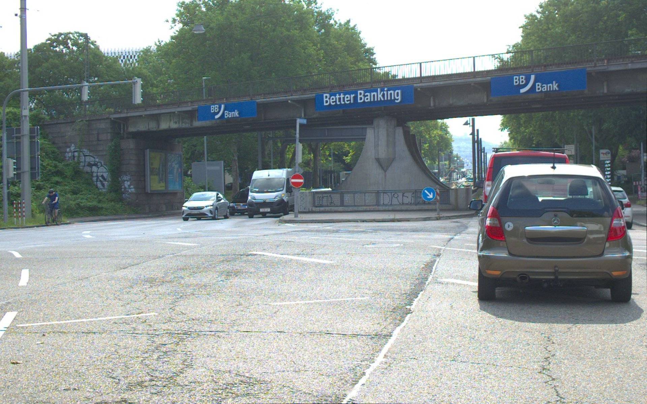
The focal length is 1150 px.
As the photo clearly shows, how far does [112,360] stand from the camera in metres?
10.2

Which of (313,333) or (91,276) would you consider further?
(91,276)

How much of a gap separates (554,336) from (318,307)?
10.8 ft

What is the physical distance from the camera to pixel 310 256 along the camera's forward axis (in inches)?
822

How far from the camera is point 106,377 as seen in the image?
9504mm

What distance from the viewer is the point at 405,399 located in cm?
849

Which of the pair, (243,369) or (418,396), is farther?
(243,369)

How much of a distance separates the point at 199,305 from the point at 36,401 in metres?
5.86

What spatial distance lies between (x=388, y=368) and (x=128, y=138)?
6643 centimetres

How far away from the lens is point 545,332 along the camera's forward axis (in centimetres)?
1187

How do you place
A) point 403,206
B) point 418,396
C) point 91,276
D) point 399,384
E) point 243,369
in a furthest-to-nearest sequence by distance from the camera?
point 403,206 → point 91,276 → point 243,369 → point 399,384 → point 418,396

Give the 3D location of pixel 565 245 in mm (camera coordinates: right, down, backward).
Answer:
(2812, 548, -13304)

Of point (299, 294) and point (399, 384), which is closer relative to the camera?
point (399, 384)

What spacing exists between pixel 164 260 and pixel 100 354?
1005 cm

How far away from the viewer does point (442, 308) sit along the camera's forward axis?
45.1 ft

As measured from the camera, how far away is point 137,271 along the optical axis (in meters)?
18.7

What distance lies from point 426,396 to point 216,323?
14.7 feet

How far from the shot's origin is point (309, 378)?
9.34m

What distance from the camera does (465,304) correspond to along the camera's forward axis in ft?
46.1

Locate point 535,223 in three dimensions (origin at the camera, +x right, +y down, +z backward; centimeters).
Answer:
(247, 29, -1337)

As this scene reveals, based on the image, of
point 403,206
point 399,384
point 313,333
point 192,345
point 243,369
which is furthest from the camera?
point 403,206

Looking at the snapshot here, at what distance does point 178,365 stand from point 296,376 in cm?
118

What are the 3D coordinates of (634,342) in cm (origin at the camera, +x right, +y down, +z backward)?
(303, 139, -1120)
